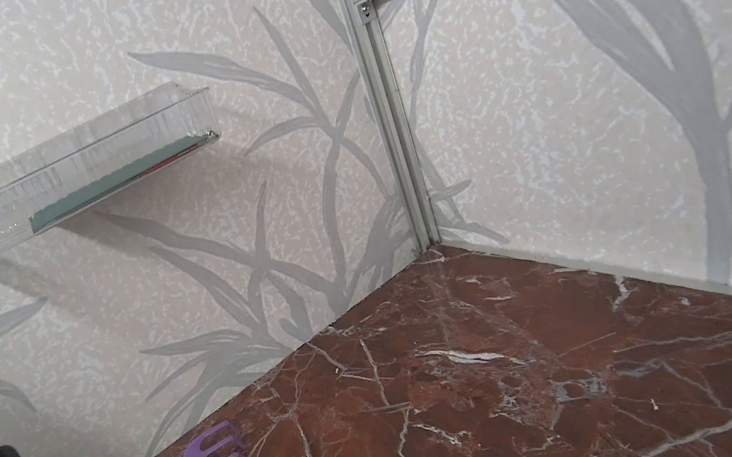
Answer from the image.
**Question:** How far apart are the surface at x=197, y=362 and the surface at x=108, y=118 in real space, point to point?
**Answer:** Approx. 35.1 cm.

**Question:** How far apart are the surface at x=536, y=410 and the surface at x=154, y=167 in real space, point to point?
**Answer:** Approx. 46.3 cm.

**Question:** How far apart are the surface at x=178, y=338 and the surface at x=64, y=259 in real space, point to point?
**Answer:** Approx. 19.5 cm.

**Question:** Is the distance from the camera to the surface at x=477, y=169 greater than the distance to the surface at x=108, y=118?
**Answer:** Yes.

